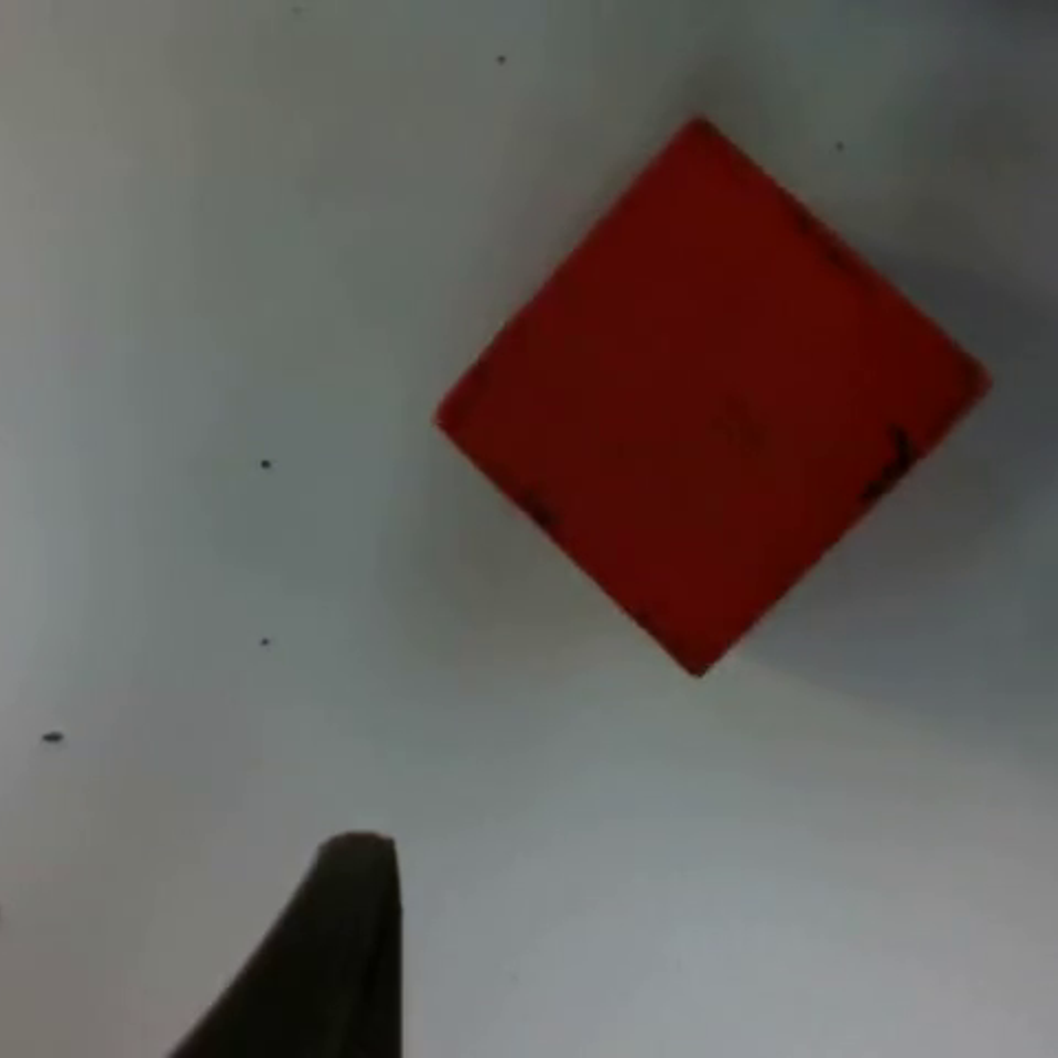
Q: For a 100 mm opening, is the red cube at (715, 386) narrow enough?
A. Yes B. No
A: A. Yes
